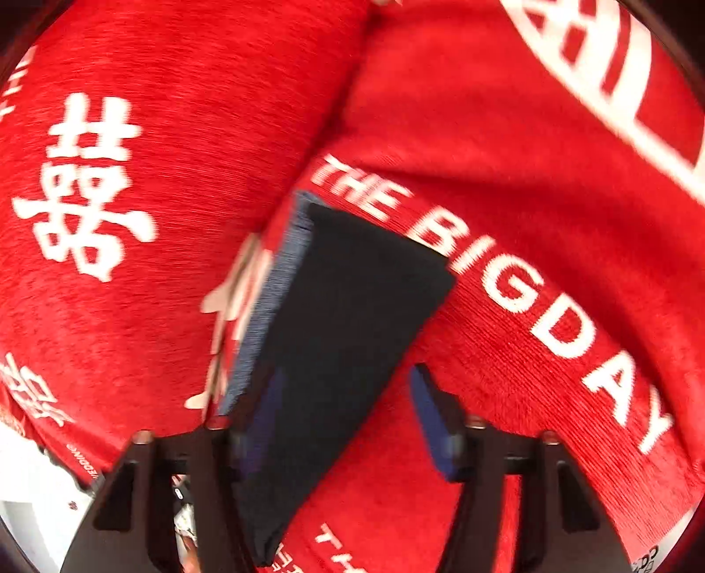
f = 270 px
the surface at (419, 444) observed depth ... 5.0 inches
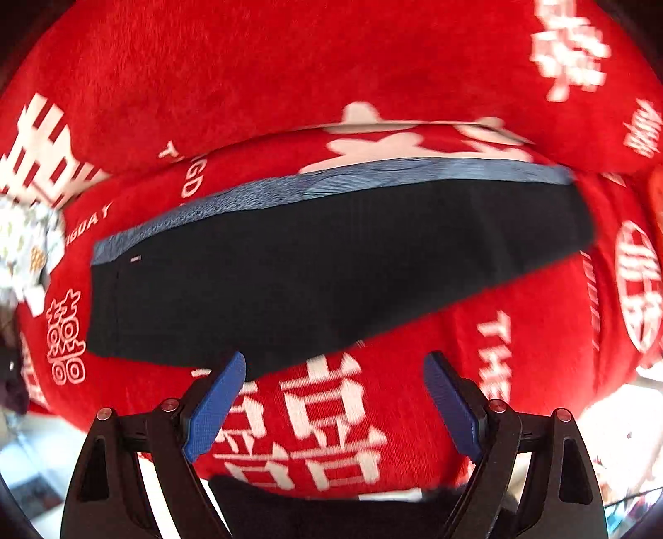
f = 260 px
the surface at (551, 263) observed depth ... 9.3 inches
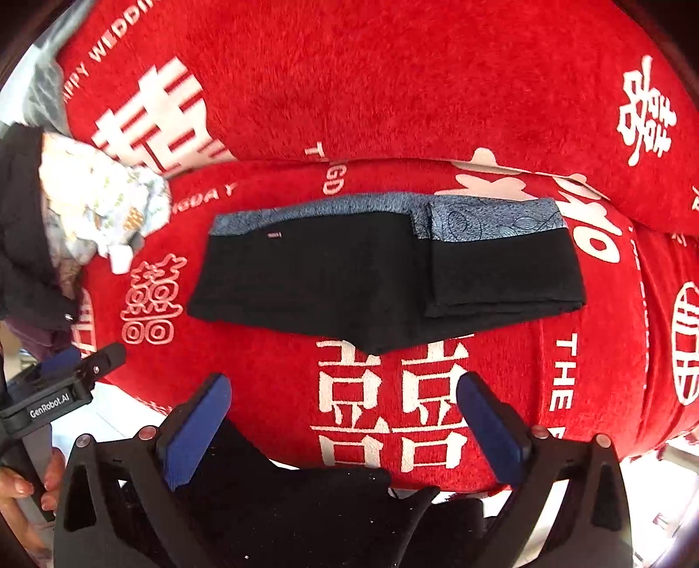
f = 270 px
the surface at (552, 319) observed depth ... 11.4 inches
